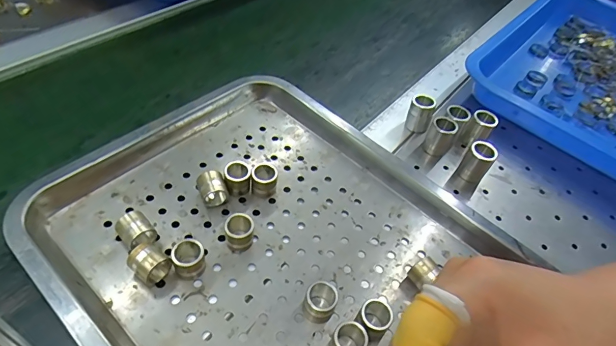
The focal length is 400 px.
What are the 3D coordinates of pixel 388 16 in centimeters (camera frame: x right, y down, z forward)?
(11.5, -22.5, 57.7)

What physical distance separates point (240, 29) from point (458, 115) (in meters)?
0.296

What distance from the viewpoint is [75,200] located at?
0.291 metres

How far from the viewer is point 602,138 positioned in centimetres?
42.9

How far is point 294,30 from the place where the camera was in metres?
0.519

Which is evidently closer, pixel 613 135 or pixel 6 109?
pixel 6 109

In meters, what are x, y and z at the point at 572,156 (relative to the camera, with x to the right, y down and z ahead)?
(0.268, -0.016, 0.405)

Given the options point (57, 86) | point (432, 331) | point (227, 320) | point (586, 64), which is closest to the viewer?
point (432, 331)

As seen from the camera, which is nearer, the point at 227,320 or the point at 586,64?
the point at 227,320

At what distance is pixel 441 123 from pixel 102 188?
0.292m

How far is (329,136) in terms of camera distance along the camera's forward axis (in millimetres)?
360

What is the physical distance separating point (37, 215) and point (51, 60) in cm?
22.6

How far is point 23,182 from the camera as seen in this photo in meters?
0.313

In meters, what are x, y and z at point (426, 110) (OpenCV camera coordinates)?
(0.112, -0.060, 0.380)

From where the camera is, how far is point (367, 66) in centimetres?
47.9

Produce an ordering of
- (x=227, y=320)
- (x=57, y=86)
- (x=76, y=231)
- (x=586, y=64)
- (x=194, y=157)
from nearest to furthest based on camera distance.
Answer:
1. (x=227, y=320)
2. (x=76, y=231)
3. (x=194, y=157)
4. (x=57, y=86)
5. (x=586, y=64)

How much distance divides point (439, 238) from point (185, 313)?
0.193 meters

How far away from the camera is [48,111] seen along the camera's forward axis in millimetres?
368

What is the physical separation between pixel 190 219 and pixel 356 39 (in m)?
0.338

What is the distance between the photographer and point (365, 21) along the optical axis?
22.10 inches

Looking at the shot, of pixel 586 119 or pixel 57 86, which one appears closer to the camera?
pixel 57 86

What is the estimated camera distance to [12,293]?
0.842ft

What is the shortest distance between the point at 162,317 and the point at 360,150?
201mm
